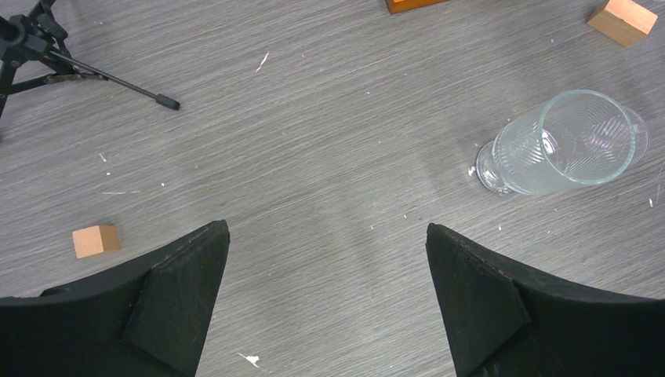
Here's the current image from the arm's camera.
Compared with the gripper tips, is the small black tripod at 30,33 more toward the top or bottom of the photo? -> Top
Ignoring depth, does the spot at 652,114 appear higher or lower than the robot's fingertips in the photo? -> Higher
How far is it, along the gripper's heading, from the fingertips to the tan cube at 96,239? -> 3.1in
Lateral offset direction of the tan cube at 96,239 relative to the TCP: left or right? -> Left
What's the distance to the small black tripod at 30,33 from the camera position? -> 11.0in
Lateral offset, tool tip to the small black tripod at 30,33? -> Left: 9.7in
